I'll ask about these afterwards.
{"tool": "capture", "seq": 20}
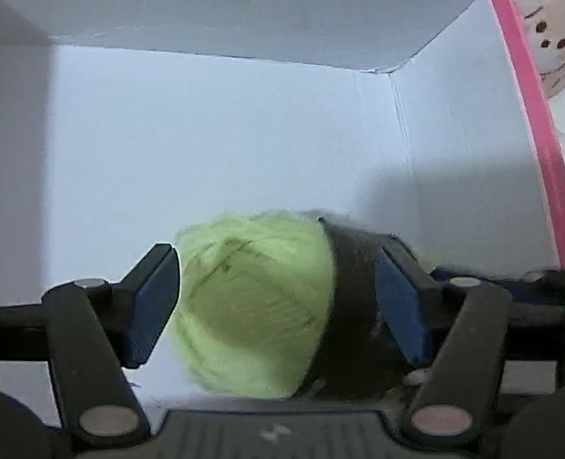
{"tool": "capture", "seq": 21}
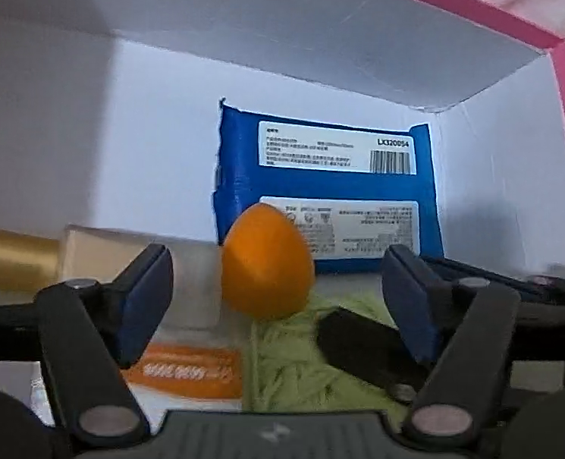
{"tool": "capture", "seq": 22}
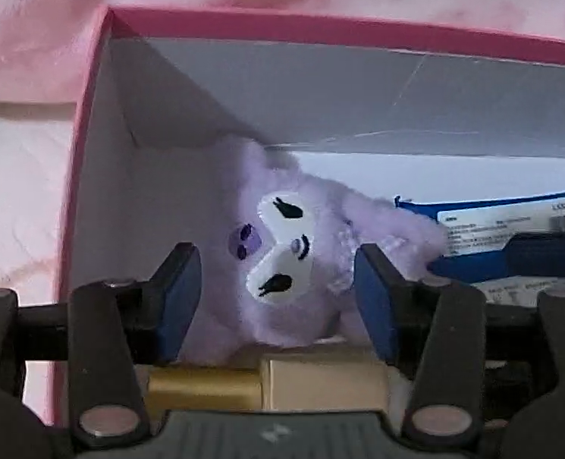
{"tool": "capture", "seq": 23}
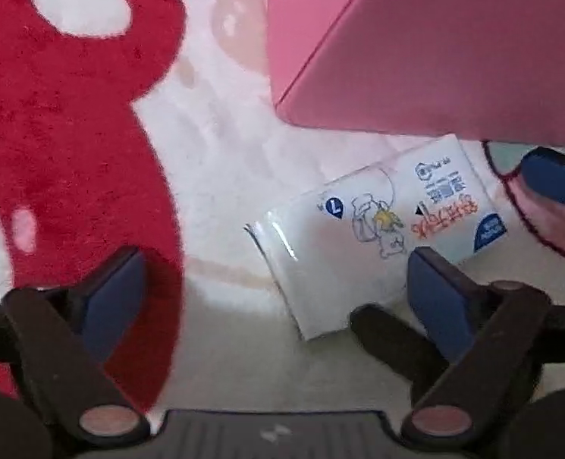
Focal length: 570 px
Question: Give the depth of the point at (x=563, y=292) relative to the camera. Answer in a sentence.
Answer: The depth is 21.2 centimeters.

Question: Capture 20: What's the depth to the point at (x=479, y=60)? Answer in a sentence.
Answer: The camera is 26.4 centimeters from the point at (x=479, y=60).

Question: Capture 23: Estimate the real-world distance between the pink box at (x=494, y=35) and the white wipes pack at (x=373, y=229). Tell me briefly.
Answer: 6.9 centimeters

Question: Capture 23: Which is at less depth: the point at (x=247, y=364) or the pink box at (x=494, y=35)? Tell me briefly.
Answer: The pink box at (x=494, y=35), it seems.

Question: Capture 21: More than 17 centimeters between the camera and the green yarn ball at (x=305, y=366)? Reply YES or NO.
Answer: YES

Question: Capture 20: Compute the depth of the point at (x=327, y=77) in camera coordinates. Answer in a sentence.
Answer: It's roughly 31.9 centimeters from the lens.

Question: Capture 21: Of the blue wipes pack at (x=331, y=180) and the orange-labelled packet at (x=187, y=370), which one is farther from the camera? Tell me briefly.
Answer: The blue wipes pack, I'd say.

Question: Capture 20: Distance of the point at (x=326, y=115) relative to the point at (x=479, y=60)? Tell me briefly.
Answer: Around 9.3 centimeters, point to point.

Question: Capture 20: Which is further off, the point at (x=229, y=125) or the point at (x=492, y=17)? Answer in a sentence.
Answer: The more distant is the point at (x=229, y=125).

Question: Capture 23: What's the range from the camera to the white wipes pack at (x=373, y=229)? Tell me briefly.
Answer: 17.6 centimeters or so.

